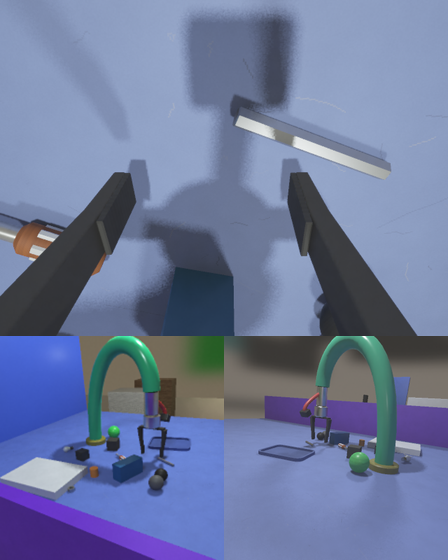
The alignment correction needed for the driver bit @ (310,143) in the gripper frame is 1.7 inches to the right and 0.5 inches up.
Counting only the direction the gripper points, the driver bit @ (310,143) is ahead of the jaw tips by 0.6 inches.
